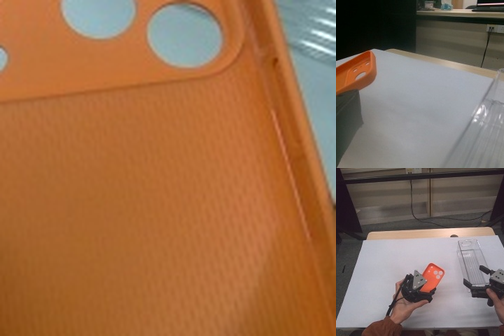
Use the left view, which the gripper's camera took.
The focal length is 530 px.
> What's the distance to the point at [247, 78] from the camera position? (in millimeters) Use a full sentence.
The point at [247, 78] has a depth from the camera of 106 millimeters.
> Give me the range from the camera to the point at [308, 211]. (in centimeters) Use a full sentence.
The camera is separated from the point at [308, 211] by 9.8 centimeters.
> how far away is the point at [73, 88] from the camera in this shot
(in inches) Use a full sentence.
From the viewpoint of this photo, the point at [73, 88] is 4.0 inches away.
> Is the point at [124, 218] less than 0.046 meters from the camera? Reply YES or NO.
NO
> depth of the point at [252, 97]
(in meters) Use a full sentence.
The distance between the lens and the point at [252, 97] is 0.105 meters.
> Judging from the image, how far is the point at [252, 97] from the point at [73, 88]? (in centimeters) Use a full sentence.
From the point at [252, 97] to the point at [73, 88] it is 3.4 centimeters.
